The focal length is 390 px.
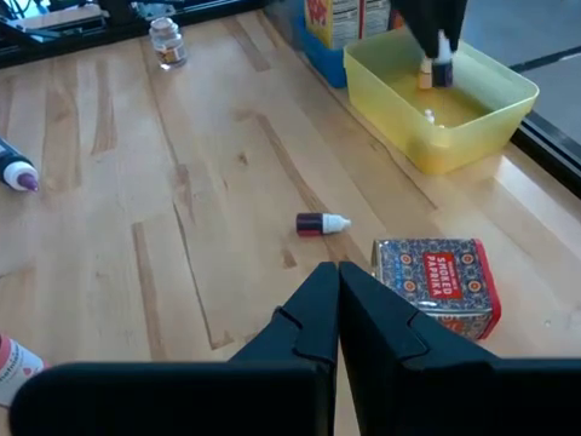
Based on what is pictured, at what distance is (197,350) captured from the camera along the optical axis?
303 millimetres

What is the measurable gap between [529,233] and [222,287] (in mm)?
275

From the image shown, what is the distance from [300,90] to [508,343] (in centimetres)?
37.7

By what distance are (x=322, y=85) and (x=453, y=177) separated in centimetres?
22.0

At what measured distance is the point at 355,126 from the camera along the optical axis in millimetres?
457

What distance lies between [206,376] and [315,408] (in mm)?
10

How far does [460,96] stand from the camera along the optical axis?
0.465 m

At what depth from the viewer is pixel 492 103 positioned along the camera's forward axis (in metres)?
0.430

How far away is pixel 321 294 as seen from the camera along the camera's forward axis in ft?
0.274

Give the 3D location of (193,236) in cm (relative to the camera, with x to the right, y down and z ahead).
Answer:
(-9.1, 1.8, 37.4)

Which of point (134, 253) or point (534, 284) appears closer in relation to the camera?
point (534, 284)

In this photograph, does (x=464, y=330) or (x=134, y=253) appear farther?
(x=134, y=253)

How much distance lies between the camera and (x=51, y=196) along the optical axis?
0.426 metres

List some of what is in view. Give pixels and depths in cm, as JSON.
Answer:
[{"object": "patterned tin", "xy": [436, 282], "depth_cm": 27.1}]

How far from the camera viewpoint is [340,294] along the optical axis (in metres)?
0.089

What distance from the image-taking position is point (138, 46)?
0.631 meters

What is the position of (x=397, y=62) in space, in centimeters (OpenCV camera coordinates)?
(13.4, -19.3, 48.4)

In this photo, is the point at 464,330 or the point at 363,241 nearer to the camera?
the point at 464,330
